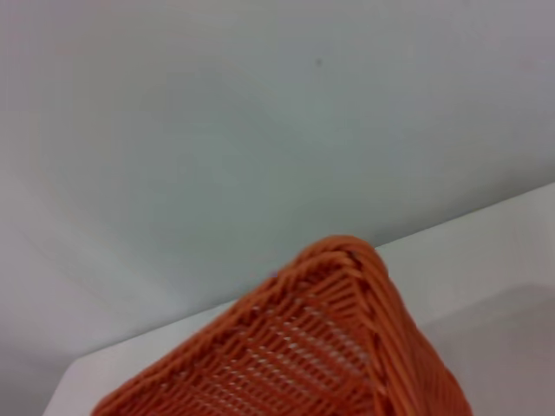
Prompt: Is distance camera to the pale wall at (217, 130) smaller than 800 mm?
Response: yes

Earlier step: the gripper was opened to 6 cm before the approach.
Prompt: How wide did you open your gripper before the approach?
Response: I opened the gripper to 6 cm before the approach.

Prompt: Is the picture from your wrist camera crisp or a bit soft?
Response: The picture is a bit soft, with slightly blurred detail.

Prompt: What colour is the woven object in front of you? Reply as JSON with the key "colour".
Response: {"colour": "orange-red"}

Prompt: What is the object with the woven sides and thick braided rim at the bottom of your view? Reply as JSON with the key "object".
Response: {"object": "basket"}

